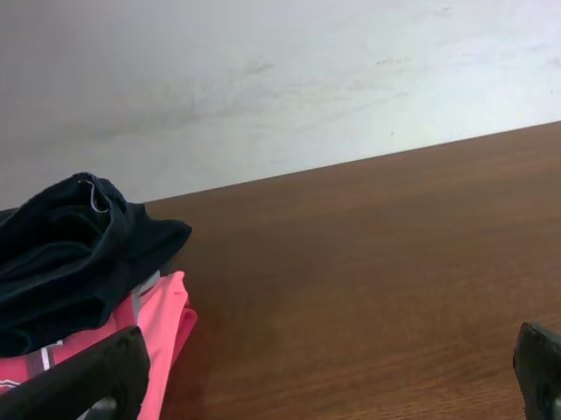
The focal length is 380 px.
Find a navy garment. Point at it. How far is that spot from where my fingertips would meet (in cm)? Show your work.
Where the fingertips would meet: pixel (330, 344), depth ≈ 9.5 cm
Navy garment: pixel (59, 254), depth ≈ 22.2 cm
Ahead = object depth - fingertip depth = 22.2 - 9.5 = 12.7 cm
Right of the fingertips ≈ -16.1 cm
Down from the fingertips ≈ -0.8 cm
Total distance = sqrt(ahead^2 + right^2 + down^2) = sqrt(12.7^2 + (-16.1)^2 + (-0.8)^2) = 20.5 cm
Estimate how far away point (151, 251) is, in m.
0.33
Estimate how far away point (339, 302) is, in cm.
35.1
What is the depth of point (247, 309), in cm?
36.2
